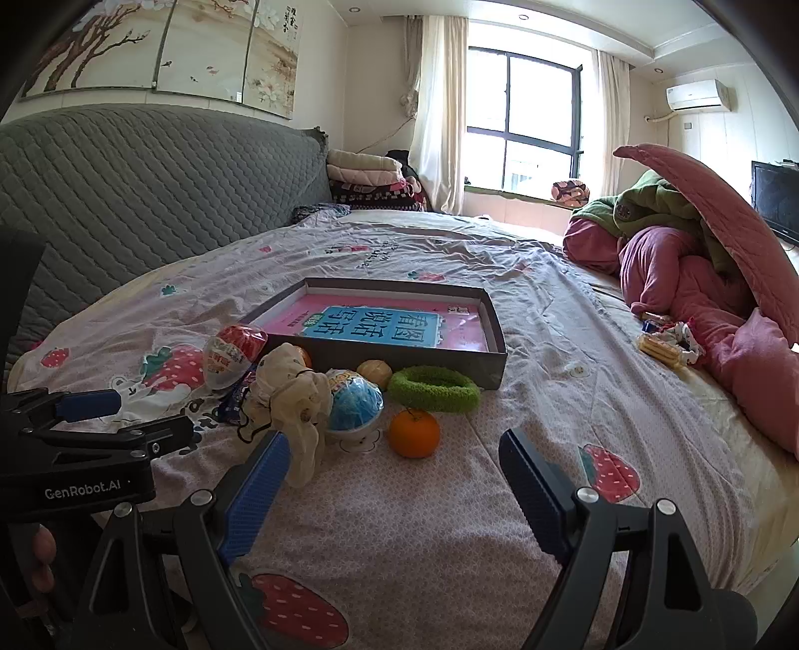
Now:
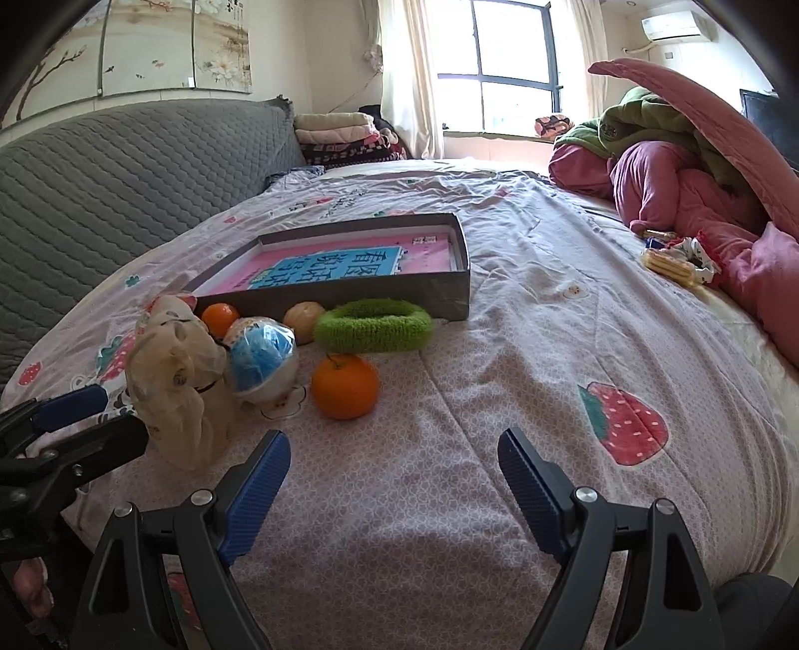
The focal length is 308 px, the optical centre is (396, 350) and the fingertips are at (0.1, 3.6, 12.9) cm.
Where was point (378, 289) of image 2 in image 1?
[433, 357]
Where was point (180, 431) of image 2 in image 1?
[303, 458]
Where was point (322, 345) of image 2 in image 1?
[397, 399]
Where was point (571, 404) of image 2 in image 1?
[573, 458]
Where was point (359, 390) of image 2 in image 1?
[428, 438]
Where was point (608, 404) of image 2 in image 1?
[597, 460]
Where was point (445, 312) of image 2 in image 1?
[483, 382]
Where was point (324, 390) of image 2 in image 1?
[402, 436]
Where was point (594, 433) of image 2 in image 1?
[587, 478]
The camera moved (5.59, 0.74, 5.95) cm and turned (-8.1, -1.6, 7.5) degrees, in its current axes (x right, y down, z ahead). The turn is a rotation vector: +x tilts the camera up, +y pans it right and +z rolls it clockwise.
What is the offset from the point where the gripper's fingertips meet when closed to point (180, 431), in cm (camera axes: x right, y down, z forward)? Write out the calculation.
Same point in image 1: (303, 458)
Lens distortion: too large to triangulate
Estimated depth ≈ 10.9 cm
Right of the camera ≈ -9.7 cm
Down from the camera ≈ 3.7 cm
Offset = (right, down, depth) - fingertips = (-9.7, 3.7, 10.9) - (0.1, 3.6, 12.9) = (-9.8, 0.1, -2.0) cm
Would the fingertips close on that exact spot? no
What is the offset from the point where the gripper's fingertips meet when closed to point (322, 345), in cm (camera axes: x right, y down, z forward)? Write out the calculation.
Same point in image 1: (397, 399)
Lens distortion: small
With the camera's turn undone = (397, 399) rotated by (8.1, 1.6, -7.5) degrees = (409, 354)
Shift in x = 409 - 322 = 87 px
Pixels from centre = 409 - 396 = 13 px
Depth = (focal length * move right - pixels from centre * move ahead) / shift = (308 * 5.59 - 13 * 5.95) / 87 = (1721.72 - 77.35) / 87 = 1644.37 / 87 = 18.9 cm
Right of the camera ≈ -4.7 cm
Down from the camera ≈ -0.3 cm
Offset = (right, down, depth) - fingertips = (-4.7, -0.3, 18.9) - (0.1, 3.6, 12.9) = (-4.8, -3.9, 6.0) cm
Would the fingertips close on that exact spot? no
